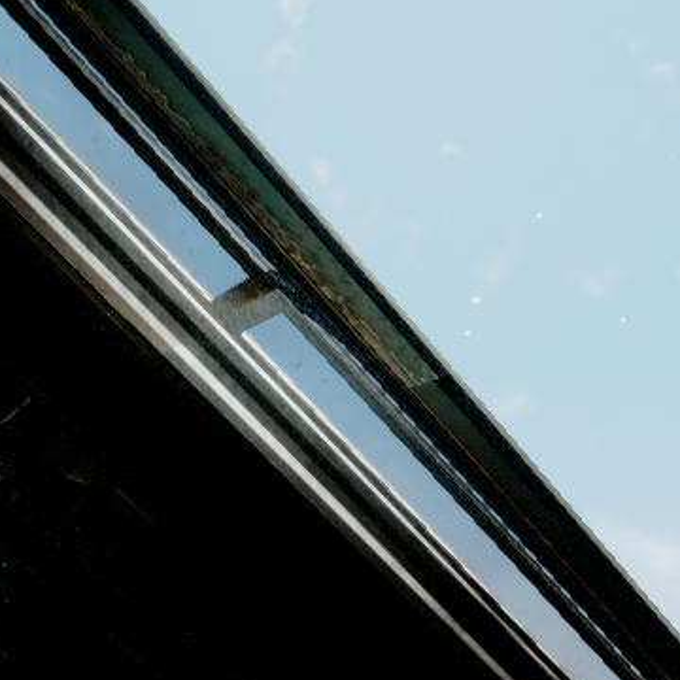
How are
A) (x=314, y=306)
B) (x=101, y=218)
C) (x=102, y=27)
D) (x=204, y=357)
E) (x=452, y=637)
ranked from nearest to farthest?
(x=102, y=27) → (x=314, y=306) → (x=101, y=218) → (x=204, y=357) → (x=452, y=637)

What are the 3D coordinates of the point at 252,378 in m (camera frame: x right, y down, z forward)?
(-0.43, 0.18, 2.89)

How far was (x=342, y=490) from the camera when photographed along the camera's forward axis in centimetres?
326

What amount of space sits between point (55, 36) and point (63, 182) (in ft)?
2.18

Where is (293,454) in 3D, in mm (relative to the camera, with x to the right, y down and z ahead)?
(-254, 583, 3190)

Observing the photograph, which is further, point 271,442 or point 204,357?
point 271,442

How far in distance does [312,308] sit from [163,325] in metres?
1.32

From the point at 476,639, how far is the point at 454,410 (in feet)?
9.98

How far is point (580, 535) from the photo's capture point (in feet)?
4.63

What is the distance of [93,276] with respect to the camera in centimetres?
276

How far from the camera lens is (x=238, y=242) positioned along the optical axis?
2273 mm

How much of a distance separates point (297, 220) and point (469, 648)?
3.61 meters

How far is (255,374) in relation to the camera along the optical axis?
2859 mm

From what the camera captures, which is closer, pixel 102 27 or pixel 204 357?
pixel 102 27

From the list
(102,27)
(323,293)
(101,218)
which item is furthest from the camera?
(101,218)

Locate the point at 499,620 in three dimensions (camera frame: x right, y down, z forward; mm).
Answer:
(836, 1506, 3592)

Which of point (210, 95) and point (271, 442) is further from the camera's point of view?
point (271, 442)

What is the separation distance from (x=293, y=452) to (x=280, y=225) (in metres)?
2.23

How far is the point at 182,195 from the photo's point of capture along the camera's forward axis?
2.27 m

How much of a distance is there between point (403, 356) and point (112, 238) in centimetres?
181

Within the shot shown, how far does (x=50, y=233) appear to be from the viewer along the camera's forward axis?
265cm

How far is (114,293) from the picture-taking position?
9.16 ft

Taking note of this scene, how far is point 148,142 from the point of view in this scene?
2080 mm
